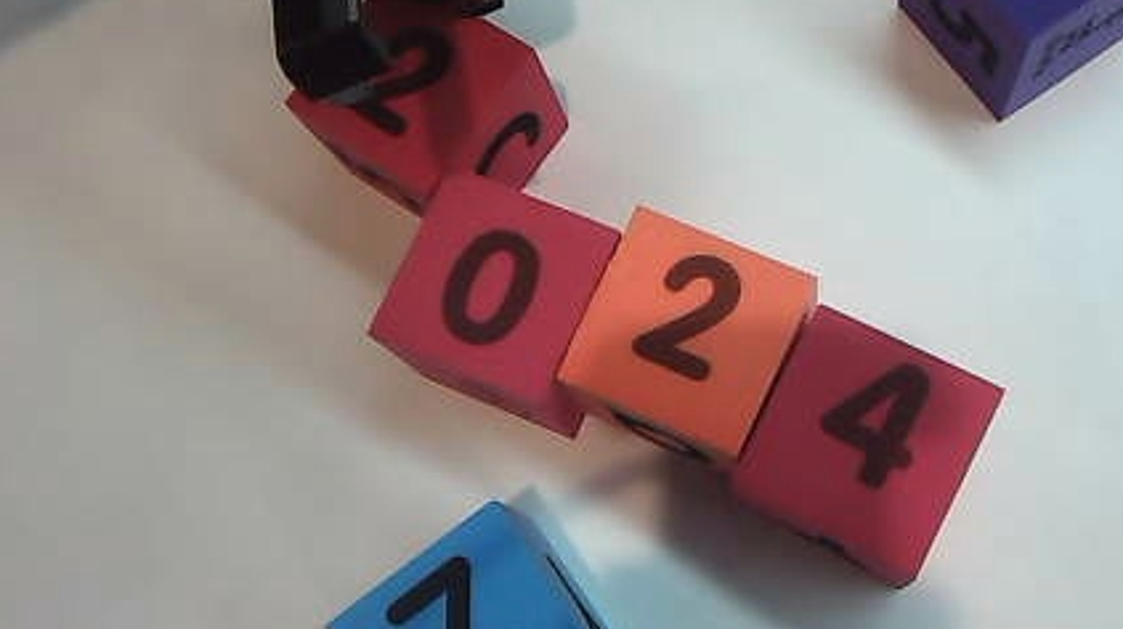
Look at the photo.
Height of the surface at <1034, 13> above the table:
5.0 centimetres
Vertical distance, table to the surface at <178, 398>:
0.0 centimetres
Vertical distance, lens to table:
34.1 centimetres
